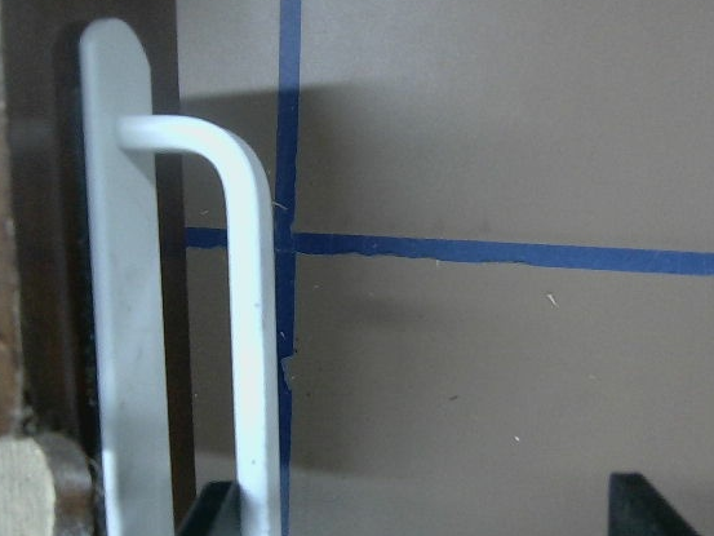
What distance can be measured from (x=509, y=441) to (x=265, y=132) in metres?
0.181

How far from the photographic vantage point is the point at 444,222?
26.6cm

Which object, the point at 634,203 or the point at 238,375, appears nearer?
the point at 238,375

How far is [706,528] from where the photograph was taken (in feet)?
0.839

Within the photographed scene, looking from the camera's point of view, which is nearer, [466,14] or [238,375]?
[238,375]

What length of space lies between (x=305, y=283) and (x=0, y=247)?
0.177 meters

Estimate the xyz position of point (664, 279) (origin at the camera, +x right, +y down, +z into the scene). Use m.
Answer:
(0.131, 0.005, 0.250)

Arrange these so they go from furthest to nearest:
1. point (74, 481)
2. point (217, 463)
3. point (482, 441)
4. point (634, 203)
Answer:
point (217, 463) > point (482, 441) > point (634, 203) > point (74, 481)

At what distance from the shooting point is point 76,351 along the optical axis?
123mm

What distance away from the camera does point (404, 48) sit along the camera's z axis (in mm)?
262

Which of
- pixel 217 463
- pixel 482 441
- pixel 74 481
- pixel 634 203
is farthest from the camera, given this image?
pixel 217 463

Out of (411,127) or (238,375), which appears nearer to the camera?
(238,375)

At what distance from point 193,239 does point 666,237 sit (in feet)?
0.704

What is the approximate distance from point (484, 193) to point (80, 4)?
17.8 cm

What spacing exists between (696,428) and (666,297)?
0.193ft

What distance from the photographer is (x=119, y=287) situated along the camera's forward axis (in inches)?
5.17

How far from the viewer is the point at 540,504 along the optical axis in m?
0.269

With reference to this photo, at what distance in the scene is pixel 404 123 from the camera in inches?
10.45

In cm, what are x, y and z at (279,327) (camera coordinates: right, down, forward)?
(-3.7, 2.8, 28.6)

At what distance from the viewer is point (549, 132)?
25.4 cm

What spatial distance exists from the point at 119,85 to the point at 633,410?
237 mm

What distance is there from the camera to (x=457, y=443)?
27.4cm

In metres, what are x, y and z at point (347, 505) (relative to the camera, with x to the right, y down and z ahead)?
(-0.004, 0.114, 0.287)
